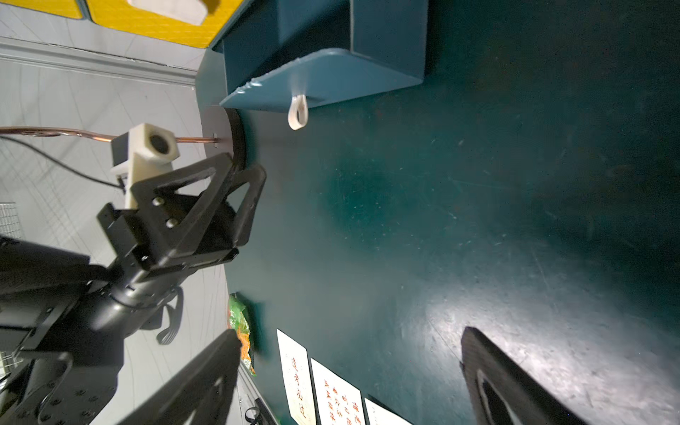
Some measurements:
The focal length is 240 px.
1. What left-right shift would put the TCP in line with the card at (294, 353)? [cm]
7.6 cm left
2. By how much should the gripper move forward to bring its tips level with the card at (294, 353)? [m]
0.166 m
